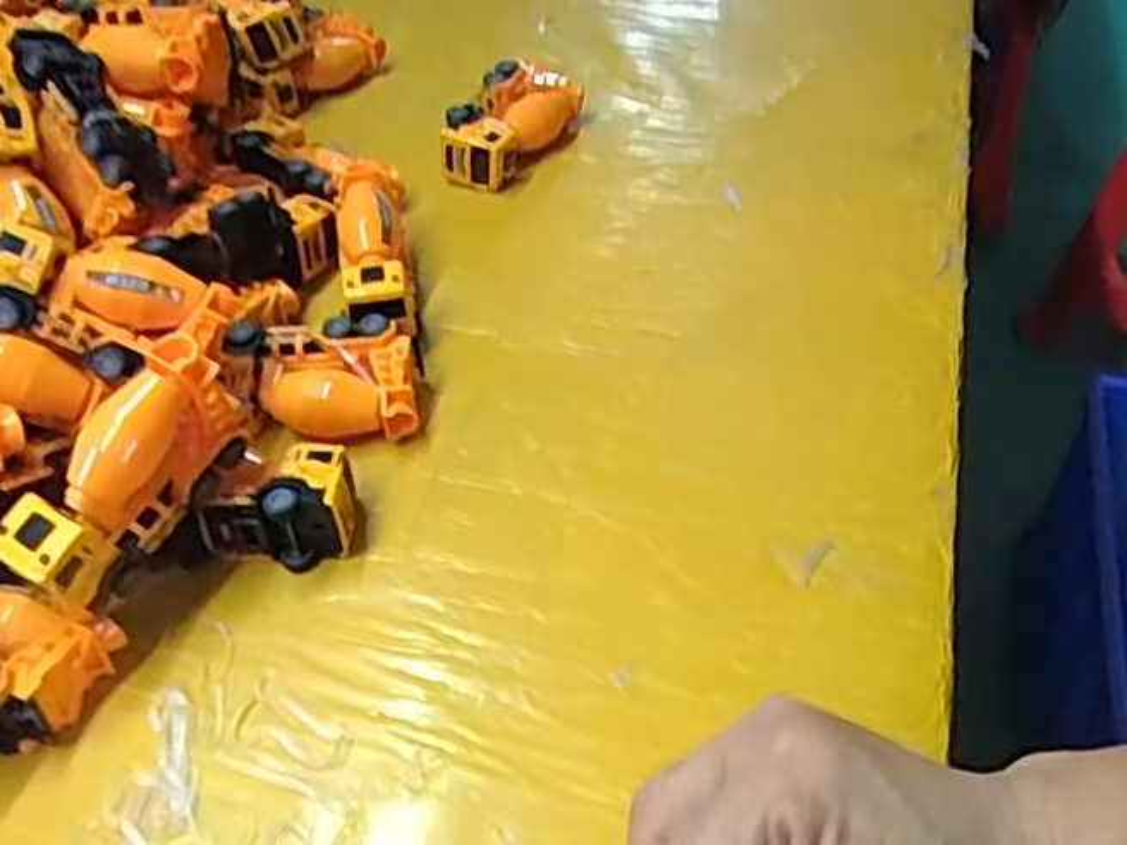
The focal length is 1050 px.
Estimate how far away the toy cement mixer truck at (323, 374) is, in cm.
49.9
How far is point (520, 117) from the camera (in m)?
0.637
